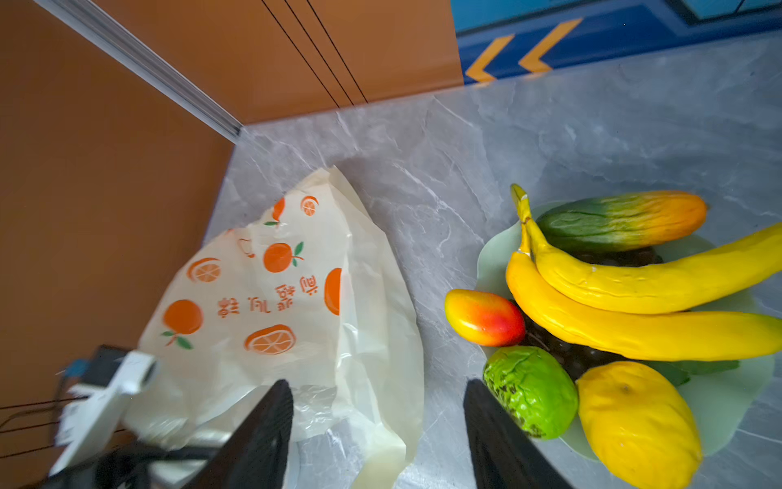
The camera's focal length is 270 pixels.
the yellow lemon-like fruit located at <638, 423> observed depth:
18.9 centimetres
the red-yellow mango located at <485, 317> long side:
7.8 centimetres
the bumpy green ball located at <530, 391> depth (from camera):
22.1 centimetres
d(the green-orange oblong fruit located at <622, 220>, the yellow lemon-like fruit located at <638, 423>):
14.9 centimetres
